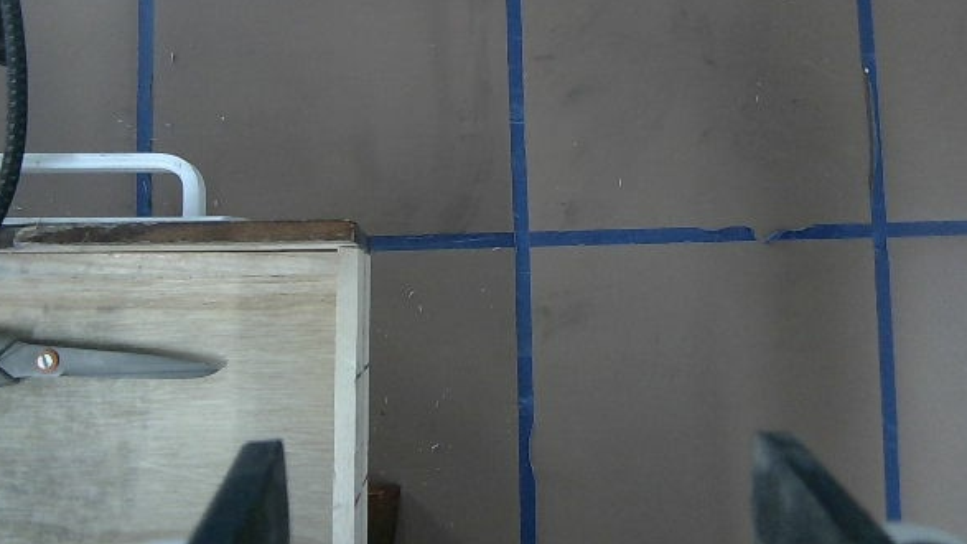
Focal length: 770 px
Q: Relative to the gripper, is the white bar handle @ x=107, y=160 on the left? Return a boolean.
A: true
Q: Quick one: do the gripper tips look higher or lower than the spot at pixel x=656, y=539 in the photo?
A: higher
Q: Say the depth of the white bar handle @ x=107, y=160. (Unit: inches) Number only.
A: 13.9
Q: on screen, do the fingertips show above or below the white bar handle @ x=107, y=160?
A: below
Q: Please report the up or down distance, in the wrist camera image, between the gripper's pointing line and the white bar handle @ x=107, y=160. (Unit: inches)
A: 1.8 up
